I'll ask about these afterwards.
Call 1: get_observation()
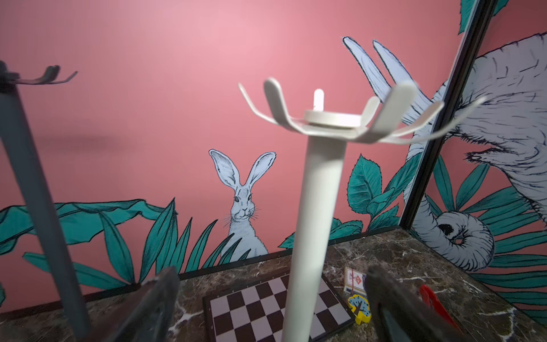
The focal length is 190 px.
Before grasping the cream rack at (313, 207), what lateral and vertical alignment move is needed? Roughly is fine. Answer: Move the gripper 2 centimetres to the right and 3 centimetres up.
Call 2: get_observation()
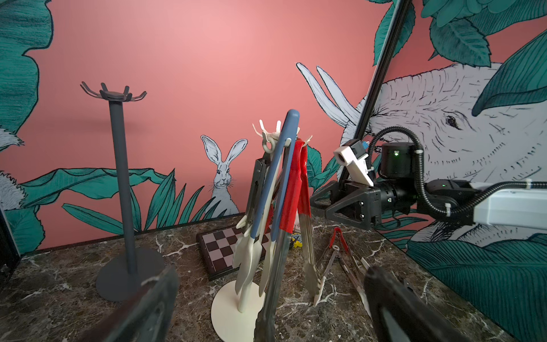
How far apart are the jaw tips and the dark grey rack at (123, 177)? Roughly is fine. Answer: Something like 40 centimetres.
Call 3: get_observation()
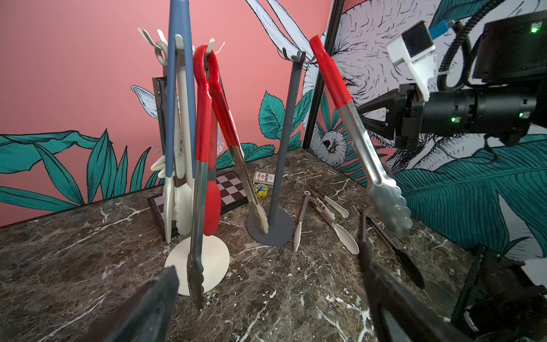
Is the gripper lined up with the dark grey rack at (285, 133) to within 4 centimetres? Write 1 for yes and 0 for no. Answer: 0
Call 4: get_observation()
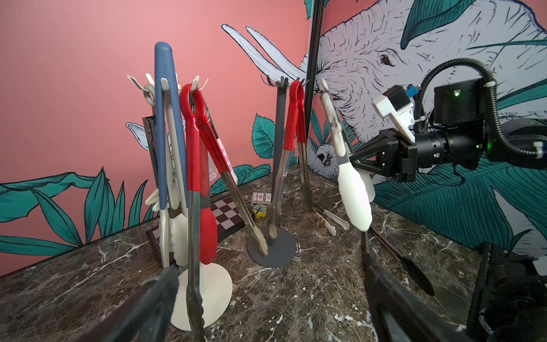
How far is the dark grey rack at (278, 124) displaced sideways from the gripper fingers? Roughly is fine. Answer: Probably 2 centimetres to the right.
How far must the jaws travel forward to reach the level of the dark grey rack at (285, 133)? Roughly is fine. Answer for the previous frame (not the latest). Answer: 33 centimetres forward.
